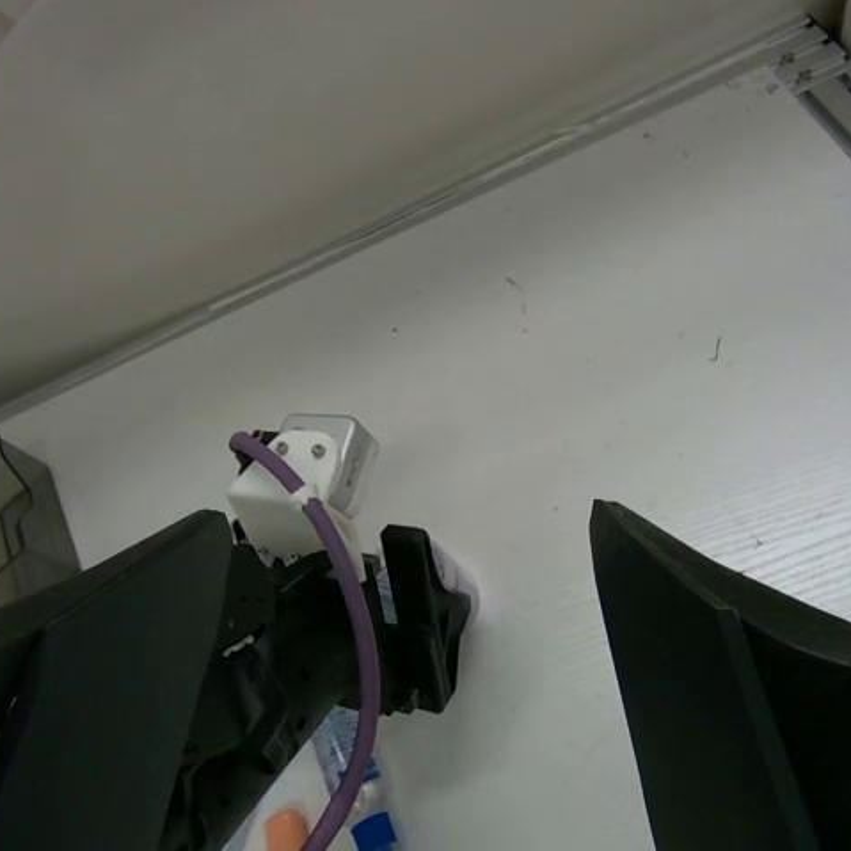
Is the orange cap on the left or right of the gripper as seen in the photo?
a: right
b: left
b
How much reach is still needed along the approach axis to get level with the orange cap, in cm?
0.8 cm
